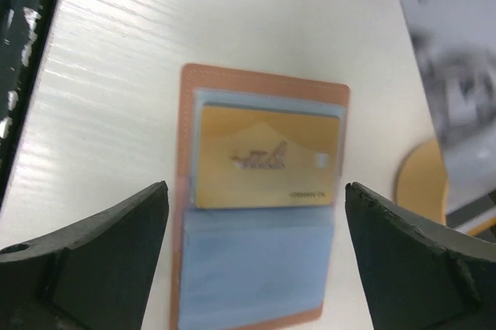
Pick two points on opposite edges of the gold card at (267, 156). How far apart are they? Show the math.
Actual size ≈ 5.5 cm
Edge pixels: (265, 206), (270, 111)
Apparent size = √((270 - 265)² + (206 - 111)²) = 95 px
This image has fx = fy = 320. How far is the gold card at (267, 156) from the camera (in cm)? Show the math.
Distance = focal length · actual size / apparent size = 320 · 5.5 / 95 = 18.5 cm
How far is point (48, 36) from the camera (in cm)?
14.3
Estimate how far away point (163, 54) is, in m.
0.163
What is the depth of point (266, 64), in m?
0.185
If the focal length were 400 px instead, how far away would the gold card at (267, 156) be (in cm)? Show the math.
Distance = focal length · actual size / apparent size = 400 · 5.5 / 95 = 23.2 cm
